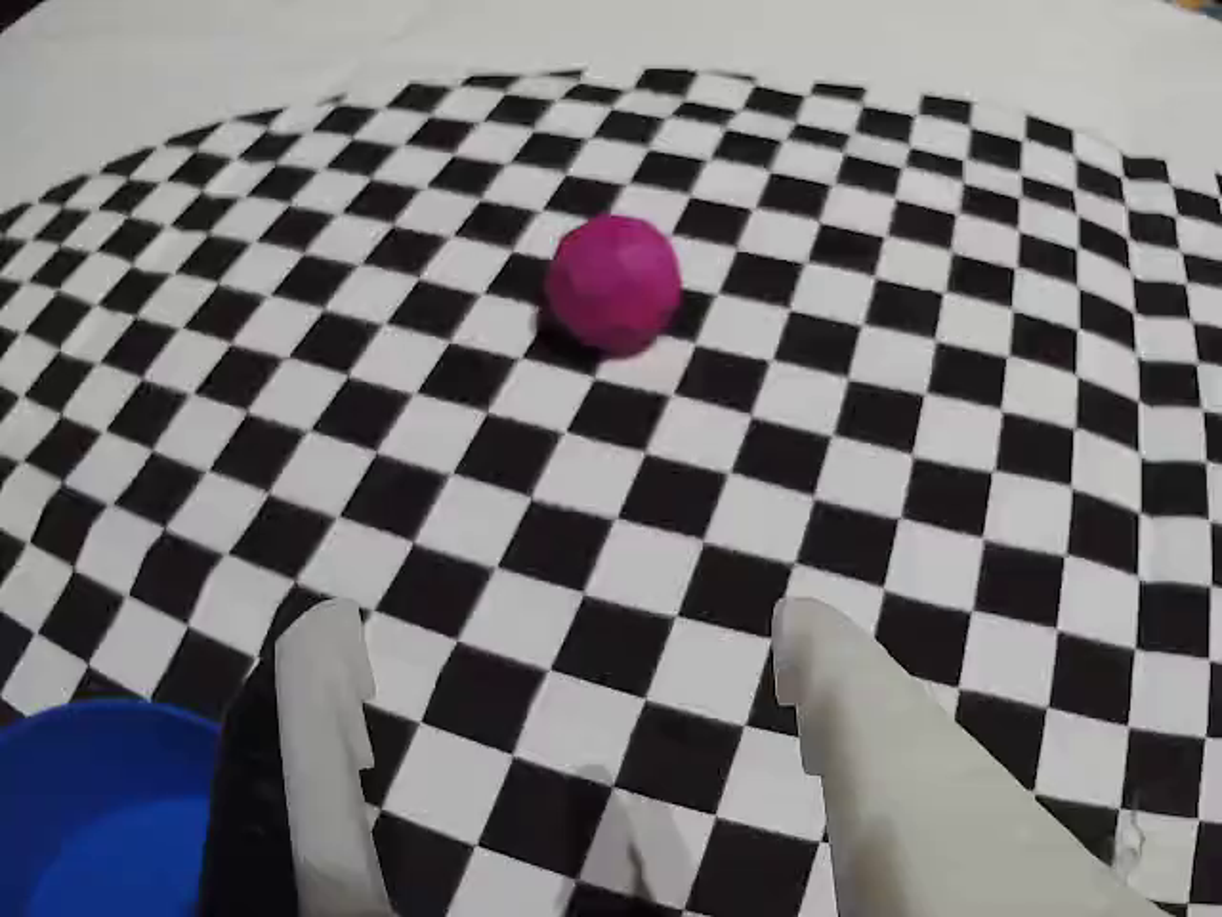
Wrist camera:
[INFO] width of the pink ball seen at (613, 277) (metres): 0.032
